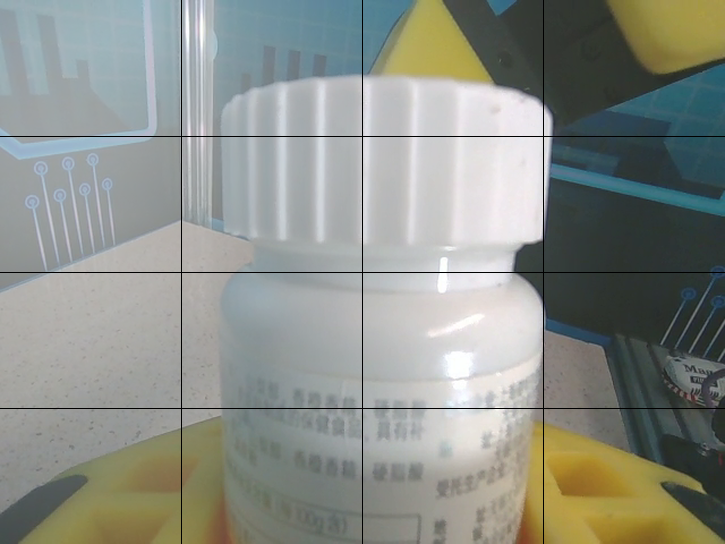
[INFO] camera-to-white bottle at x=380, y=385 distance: 4.6 centimetres
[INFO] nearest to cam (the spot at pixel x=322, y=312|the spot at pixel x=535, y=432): the spot at pixel x=322, y=312
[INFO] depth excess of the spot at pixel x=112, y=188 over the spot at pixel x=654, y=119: 11.5 centimetres
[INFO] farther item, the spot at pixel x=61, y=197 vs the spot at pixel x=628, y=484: the spot at pixel x=61, y=197
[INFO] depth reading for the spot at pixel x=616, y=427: 45.8 centimetres
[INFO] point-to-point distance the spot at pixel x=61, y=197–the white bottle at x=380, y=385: 67.5 centimetres
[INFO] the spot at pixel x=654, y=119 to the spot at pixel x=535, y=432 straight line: 60.5 centimetres
